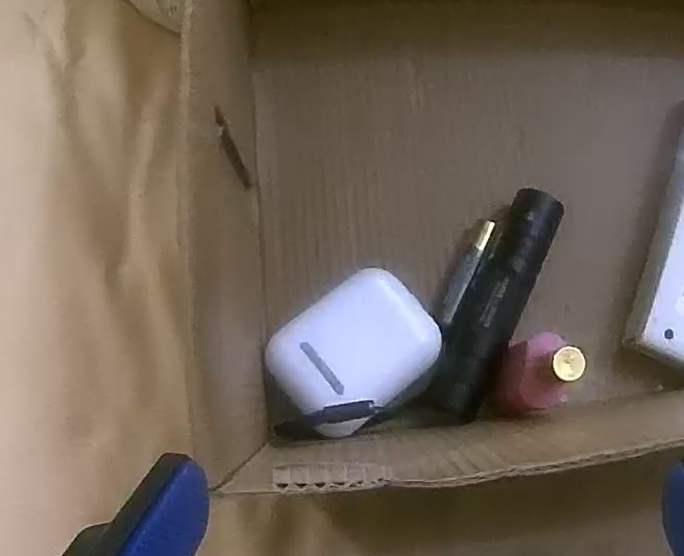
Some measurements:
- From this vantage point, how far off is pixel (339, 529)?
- Its depth is about 0.212 m.
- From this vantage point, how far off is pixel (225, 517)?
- Its depth is about 0.216 m.
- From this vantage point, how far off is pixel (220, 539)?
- Its depth is about 0.213 m.
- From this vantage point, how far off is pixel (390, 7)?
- Its depth is about 0.259 m.
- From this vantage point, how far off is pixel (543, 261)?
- Its depth is about 0.228 m.
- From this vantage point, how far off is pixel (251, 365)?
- Its depth is about 0.198 m.
